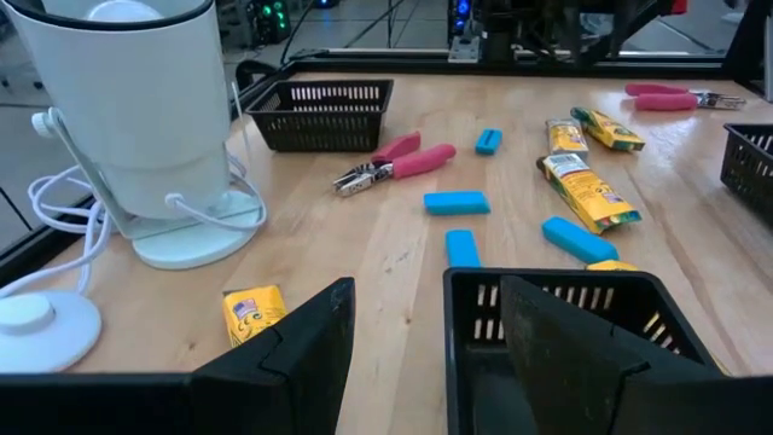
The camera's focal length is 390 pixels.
- Is the yellow crayon pack at x=602, y=209 less wide than 17 mm?
[a] No
[b] Yes
- a
- When the pliers at x=395, y=163 is moved to the yellow crayon pack at x=602, y=209, does it go right or left in the photo?
[a] right
[b] left
- a
- Using the pliers at x=395, y=163 as the anchor, say whether the yellow crayon box at x=608, y=132 is right or left of it in the image.
[a] right
[b] left
- a
- To bring the yellow crayon pack at x=602, y=209 over to the yellow crayon box at x=608, y=132, does the robot need to move it down or up in the image?
[a] down
[b] up
- b
